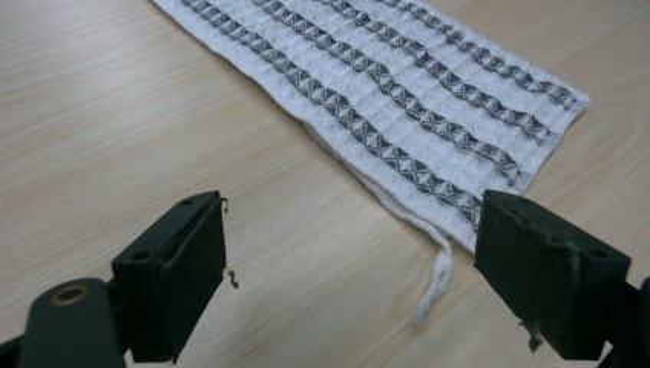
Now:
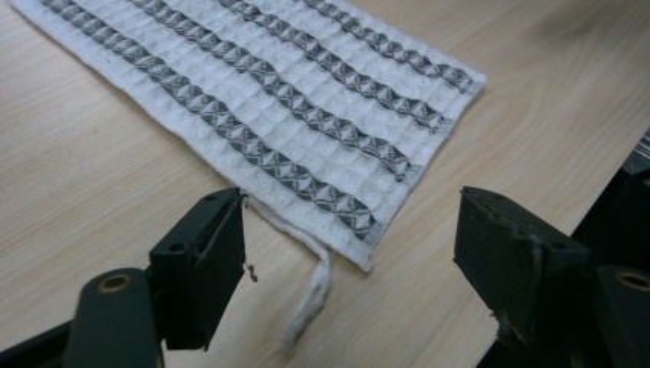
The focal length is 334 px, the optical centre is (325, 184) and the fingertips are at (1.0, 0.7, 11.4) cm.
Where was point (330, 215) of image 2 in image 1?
[452, 208]
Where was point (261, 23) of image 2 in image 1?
[371, 29]
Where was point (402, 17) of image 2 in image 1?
[499, 35]
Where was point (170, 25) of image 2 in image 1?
[288, 23]
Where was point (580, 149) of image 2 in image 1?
out of view
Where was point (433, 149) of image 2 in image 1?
[541, 159]
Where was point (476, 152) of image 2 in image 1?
[581, 167]
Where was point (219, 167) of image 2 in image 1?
[344, 155]
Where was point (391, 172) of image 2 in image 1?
[505, 176]
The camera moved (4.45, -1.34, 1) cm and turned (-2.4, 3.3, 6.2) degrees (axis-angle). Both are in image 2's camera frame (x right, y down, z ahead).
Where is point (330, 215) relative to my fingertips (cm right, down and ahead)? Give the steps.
Same point in image 1: (452, 208)
Lens distortion: small
Without the rotation = (452, 208) rotated by (2.4, -3.3, -6.2) degrees = (431, 181)
Disparity in x = 431 - 330 = 101 px
Pixels from centre = 431 - 325 = 106 px
Depth = (focal length * move right - pixels from centre * move ahead) / disparity = (334 * 4.45 - 106 * 1) / 101 = (1486.3 - 106) / 101 = 1380.3 / 101 = 13.7 cm
Right of the camera = (x - centre x) * depth / focal length = (330 - 325) * 13.7 / 334 = 0.2 cm
Down from the camera = (y - centre y) * depth / focal length = (215 - 184) * 13.7 / 334 = 1.3 cm
From the fingertips = (right, down, depth) - fingertips = (0.2, 1.3, 13.7) - (1.0, 0.7, 11.4) = (-0.8, 0.6, 2.3) cm
Between the fingers? no
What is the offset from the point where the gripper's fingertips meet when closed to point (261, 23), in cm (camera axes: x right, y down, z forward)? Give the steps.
Same point in image 1: (371, 29)
Lens distortion: small
Without the rotation = (371, 29) rotated by (2.4, -3.3, -6.2) degrees = (334, 9)
Disparity in x = 334 - 261 = 73 px
Pixels from centre = 334 - 325 = 9 px
Depth = (focal length * move right - pixels from centre * move ahead) / disparity = (334 * 4.45 - 9 * 1) / 73 = (1486.3 - 9) / 73 = 1477.3 / 73 = 20.2 cm
Right of the camera = (x - centre x) * depth / focal length = (261 - 325) * 20.2 / 334 = -3.9 cm
Down from the camera = (y - centre y) * depth / focal length = (23 - 184) * 20.2 / 334 = -9.7 cm
From the fingertips = (right, down, depth) - fingertips = (-3.9, -9.7, 20.2) - (1.0, 0.7, 11.4) = (-4.9, -10.4, 8.8) cm
Between the fingers? no
